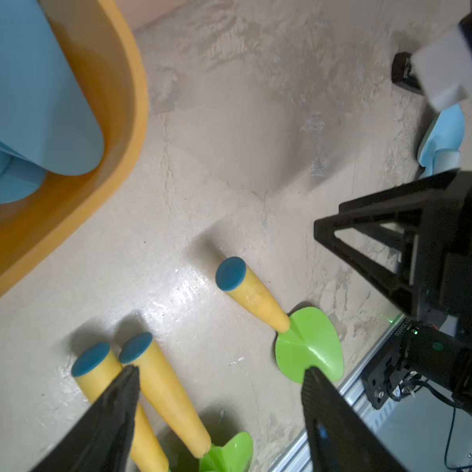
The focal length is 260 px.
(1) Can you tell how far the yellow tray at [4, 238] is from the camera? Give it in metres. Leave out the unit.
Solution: 0.133
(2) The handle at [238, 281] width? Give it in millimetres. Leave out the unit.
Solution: 23
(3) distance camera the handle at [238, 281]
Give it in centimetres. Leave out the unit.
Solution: 19.4
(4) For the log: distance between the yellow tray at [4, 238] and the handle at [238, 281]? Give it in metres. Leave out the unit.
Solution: 0.138
